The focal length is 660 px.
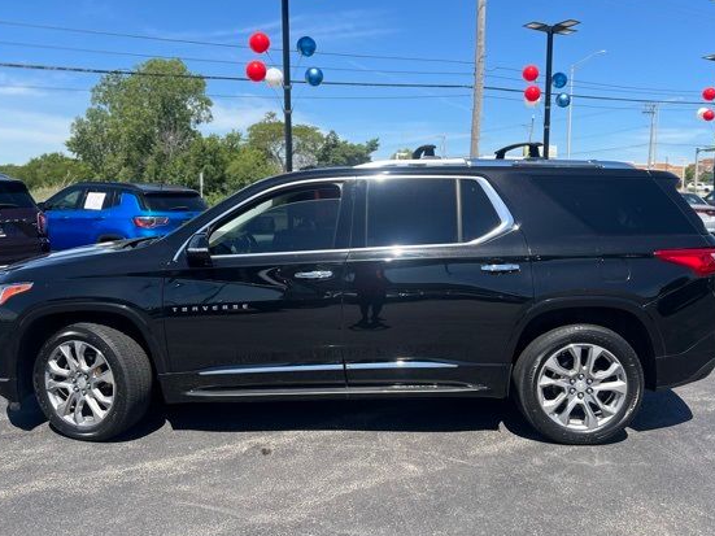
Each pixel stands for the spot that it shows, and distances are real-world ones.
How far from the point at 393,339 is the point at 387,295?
285 millimetres

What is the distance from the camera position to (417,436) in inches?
173

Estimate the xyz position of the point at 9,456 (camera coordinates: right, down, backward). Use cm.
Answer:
(-218, 118, -413)

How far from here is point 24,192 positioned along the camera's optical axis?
9.50 m

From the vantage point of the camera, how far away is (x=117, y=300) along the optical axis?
4160 millimetres

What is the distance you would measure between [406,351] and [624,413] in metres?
1.45

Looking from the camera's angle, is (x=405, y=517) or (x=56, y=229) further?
(x=56, y=229)

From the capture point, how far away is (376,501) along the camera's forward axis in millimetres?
3510

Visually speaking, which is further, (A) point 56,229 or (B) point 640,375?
(A) point 56,229

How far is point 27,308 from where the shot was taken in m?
4.23

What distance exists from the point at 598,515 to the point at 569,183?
2080 millimetres

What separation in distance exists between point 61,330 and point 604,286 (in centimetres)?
351

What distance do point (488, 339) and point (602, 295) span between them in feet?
2.51

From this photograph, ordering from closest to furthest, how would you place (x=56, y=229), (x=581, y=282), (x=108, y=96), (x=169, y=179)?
(x=581, y=282)
(x=56, y=229)
(x=169, y=179)
(x=108, y=96)

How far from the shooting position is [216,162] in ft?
127

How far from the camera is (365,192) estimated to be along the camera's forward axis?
428 centimetres

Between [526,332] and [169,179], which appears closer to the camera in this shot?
[526,332]

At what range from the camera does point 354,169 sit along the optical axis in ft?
14.3

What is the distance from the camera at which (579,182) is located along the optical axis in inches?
172

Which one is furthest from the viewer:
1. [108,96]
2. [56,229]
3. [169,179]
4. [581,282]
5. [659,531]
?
[108,96]

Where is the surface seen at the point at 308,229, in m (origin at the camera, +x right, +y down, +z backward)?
(-0.32, -0.25, -4.26)

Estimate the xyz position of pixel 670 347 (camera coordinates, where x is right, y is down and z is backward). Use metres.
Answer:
(2.00, 0.51, -4.21)

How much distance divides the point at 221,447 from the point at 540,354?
2.13 m
